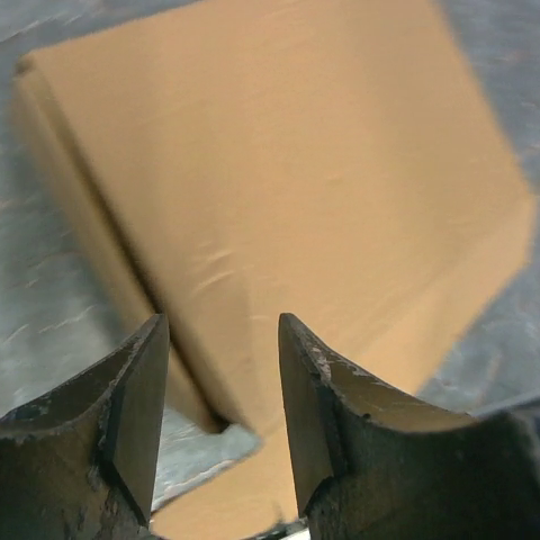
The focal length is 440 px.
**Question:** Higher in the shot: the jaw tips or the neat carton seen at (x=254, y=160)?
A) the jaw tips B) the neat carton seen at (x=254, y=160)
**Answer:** B

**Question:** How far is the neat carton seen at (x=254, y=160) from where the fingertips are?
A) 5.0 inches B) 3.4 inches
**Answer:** B

